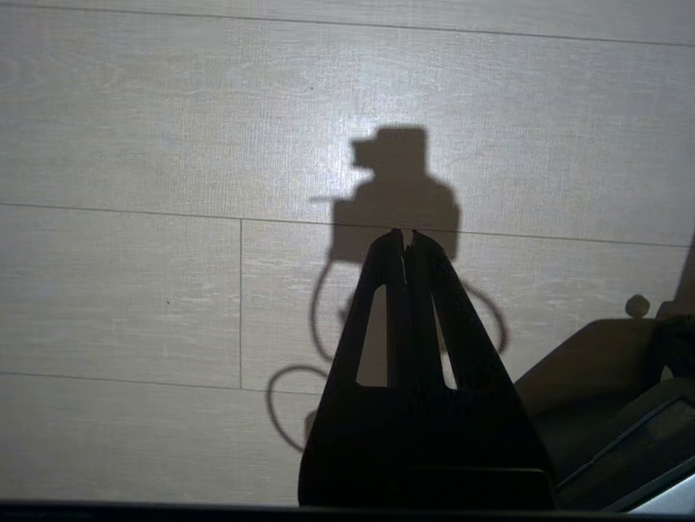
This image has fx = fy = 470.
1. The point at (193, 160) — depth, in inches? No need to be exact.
It's roughly 19 in from the lens.
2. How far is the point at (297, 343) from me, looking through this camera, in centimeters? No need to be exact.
Roughly 53 cm from the viewpoint.
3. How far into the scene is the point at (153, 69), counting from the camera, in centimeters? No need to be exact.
The camera is 48 cm from the point at (153, 69).
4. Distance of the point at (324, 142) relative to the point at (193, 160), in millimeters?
I get 139 mm.
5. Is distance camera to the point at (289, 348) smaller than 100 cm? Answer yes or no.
Yes.
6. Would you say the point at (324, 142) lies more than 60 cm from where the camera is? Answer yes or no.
No.
